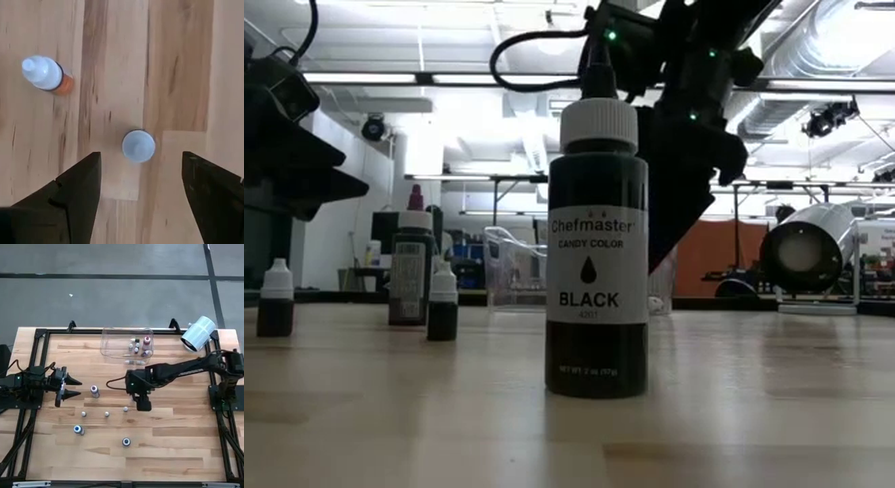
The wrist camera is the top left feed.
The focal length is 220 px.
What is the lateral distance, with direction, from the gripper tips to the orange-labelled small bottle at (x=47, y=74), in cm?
5.0 cm to the left
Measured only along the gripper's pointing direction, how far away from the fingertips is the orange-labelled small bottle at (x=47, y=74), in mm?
20 mm
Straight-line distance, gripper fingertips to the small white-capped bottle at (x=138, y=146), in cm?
0.7 cm
